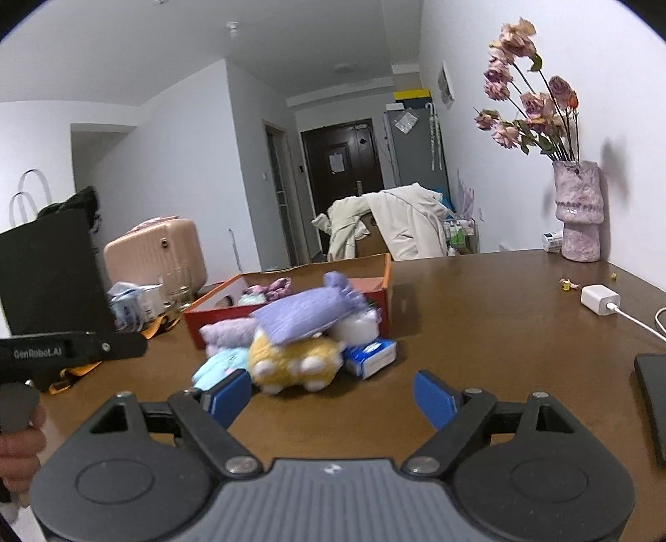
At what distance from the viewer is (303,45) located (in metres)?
2.418

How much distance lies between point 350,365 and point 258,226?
300.4 cm

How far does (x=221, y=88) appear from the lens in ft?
8.050

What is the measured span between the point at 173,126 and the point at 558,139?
3509mm

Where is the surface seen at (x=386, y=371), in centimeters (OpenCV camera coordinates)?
(5.8, 7.8, 33.8)

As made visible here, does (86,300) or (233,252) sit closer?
(86,300)

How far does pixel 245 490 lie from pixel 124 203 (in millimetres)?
4182

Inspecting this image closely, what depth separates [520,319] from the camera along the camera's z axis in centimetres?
37.9

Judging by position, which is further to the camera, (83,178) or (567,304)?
(83,178)

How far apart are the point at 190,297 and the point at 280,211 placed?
126.85 inches

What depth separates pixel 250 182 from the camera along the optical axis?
2.929 meters

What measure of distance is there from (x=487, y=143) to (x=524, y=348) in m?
1.497

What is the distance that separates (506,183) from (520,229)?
0.242 meters

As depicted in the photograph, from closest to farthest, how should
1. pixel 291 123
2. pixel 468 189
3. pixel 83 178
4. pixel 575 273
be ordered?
pixel 575 273
pixel 468 189
pixel 83 178
pixel 291 123

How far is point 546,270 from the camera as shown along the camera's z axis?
1.789 ft

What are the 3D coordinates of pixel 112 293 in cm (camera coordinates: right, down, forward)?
(-61.1, -2.2, 69.4)

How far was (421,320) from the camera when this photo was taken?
44.7cm

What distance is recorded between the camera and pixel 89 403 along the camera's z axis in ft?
1.134

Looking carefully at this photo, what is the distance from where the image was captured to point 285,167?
13.249 ft

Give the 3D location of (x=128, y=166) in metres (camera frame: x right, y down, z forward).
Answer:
(-2.518, -1.642, 2.906)

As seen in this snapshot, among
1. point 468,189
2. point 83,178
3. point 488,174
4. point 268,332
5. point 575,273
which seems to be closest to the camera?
point 268,332

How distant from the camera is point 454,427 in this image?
0.234ft
